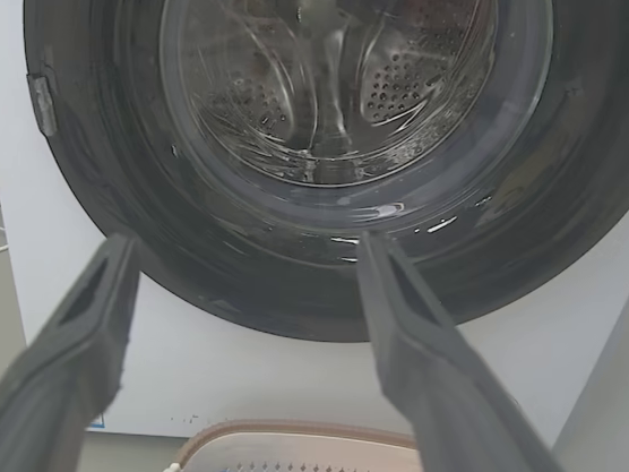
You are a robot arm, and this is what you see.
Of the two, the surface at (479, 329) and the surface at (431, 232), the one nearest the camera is the surface at (431, 232).
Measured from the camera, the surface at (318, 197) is 540 millimeters away.
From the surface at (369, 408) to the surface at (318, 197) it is 254 millimeters.
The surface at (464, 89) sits 500 millimeters from the camera.
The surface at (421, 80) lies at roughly 498 millimeters from the camera.
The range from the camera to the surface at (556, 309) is 574 millimeters.
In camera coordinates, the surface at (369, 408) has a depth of 634 millimeters.
